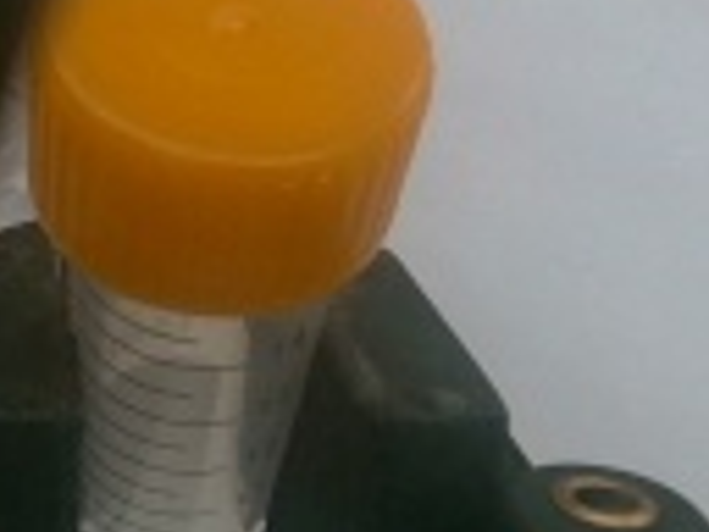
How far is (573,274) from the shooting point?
253 millimetres

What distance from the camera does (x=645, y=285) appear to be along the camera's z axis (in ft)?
0.830

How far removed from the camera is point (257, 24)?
5.9 cm

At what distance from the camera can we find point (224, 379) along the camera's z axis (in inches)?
2.96

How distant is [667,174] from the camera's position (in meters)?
0.276

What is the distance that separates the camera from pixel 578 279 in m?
0.252

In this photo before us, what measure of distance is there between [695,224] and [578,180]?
0.080 ft

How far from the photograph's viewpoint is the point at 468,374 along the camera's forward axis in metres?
0.084

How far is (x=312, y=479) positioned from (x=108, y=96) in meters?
0.040

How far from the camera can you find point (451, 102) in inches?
11.17

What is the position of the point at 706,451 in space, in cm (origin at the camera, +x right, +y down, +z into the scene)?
(5.9, 3.3, 22.7)

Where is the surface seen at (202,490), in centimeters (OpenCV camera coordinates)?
(-1.1, 1.6, 8.5)

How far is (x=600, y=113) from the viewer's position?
0.288m

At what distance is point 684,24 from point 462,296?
10.9 centimetres

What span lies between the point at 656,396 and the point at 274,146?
0.620ft

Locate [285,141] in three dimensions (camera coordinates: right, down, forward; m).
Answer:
(-0.003, -0.006, 0.057)
